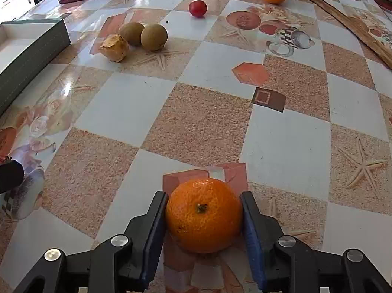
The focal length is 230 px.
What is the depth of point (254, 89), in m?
0.178
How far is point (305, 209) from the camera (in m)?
0.124
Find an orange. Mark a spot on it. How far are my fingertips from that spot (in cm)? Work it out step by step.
Where the fingertips would meet: pixel (206, 202), depth ≈ 12.9 cm
Orange: pixel (204, 215), depth ≈ 9.3 cm
Forward = object depth − fingertip depth = 9.3 − 12.9 = -3.6 cm
Right of the fingertips ≈ -0.1 cm
Down from the fingertips ≈ -0.4 cm
Distance = √(forward² + right² + down²) = √((-3.6)² + (-0.1)² + (-0.4)²) = 3.6 cm
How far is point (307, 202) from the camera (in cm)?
12.6
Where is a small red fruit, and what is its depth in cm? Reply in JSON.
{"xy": [198, 8], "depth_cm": 23.6}
